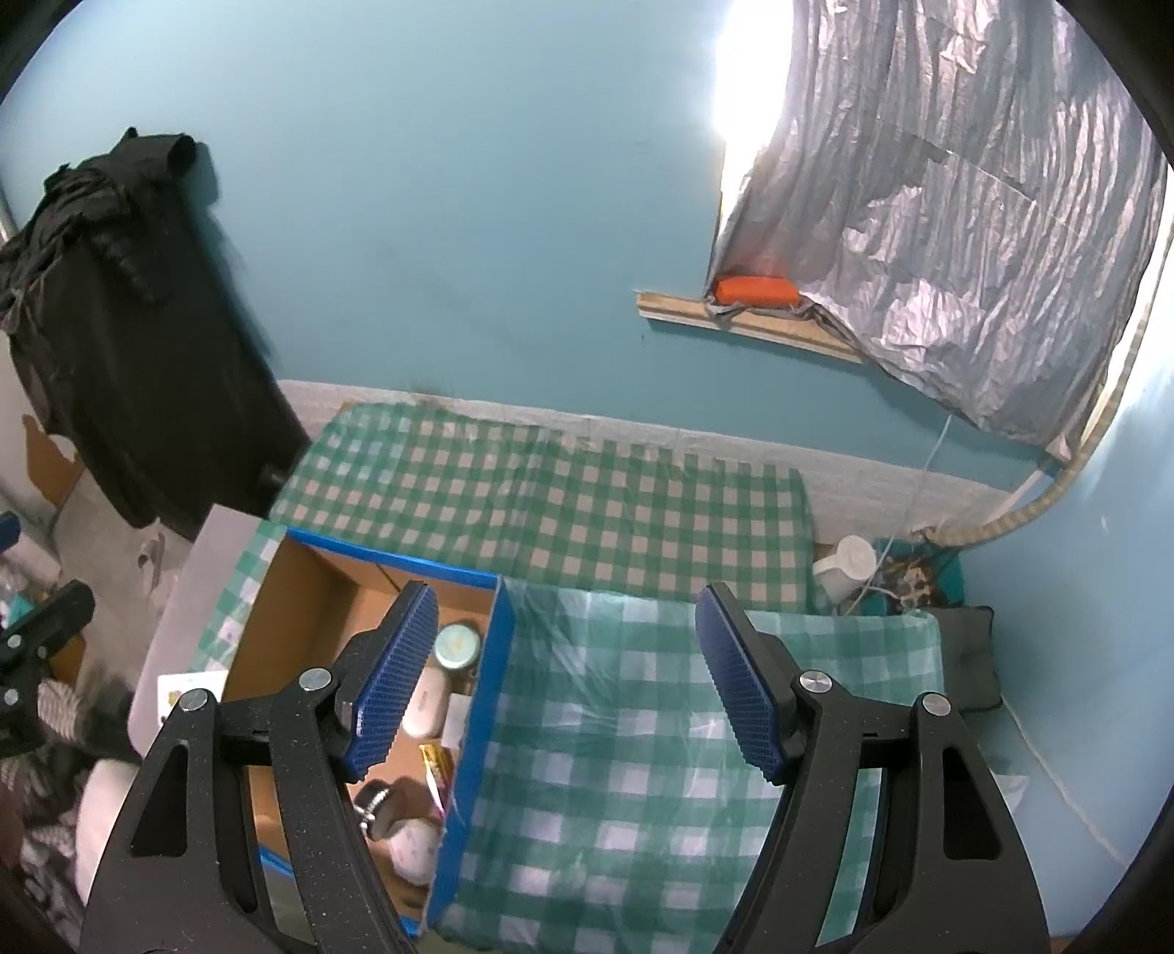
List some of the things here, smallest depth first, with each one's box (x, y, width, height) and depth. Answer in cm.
silver metal object: [353, 779, 57, 62]; 27.4 cm
green checkered tablecloth: [436, 580, 506, 374]; 32.1 cm
cardboard box: [224, 530, 290, 403]; 42.1 cm
orange object: [714, 276, 87, 32]; 65.2 cm
green checkered tablecloth: [271, 404, 546, 208]; 88.9 cm

